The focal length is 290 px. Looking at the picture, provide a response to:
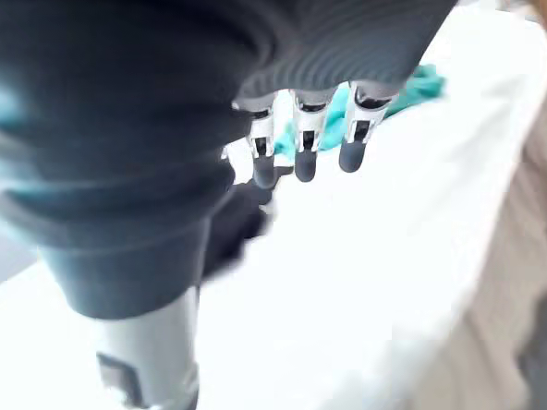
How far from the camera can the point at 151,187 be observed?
60mm

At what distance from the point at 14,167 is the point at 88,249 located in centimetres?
2.1

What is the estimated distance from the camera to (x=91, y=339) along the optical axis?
7.9 cm

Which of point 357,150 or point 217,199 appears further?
point 357,150

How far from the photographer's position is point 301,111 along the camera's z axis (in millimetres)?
166

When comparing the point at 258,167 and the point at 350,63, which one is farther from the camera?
the point at 258,167

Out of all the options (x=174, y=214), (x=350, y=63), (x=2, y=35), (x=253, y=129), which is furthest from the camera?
(x=253, y=129)

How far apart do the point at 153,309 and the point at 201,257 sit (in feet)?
0.062

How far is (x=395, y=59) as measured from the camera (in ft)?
0.303

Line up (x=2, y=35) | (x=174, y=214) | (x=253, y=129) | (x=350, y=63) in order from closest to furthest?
(x=2, y=35) < (x=174, y=214) < (x=350, y=63) < (x=253, y=129)

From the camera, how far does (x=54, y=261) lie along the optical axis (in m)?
0.065

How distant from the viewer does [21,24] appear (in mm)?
39

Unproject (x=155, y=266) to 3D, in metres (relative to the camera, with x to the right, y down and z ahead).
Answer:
(-0.029, 0.015, 0.070)

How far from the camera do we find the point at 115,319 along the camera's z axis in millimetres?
74

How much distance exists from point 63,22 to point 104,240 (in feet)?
0.130

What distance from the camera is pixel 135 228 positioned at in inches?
2.45

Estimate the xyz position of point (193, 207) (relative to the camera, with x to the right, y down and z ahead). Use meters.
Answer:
(-0.019, 0.001, 0.067)

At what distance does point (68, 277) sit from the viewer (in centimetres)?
6.7

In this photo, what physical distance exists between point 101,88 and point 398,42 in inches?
3.05

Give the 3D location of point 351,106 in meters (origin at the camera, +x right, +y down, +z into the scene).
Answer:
(0.040, -0.050, 0.156)

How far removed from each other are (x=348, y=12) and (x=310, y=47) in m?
0.012

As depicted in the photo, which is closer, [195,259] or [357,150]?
[195,259]
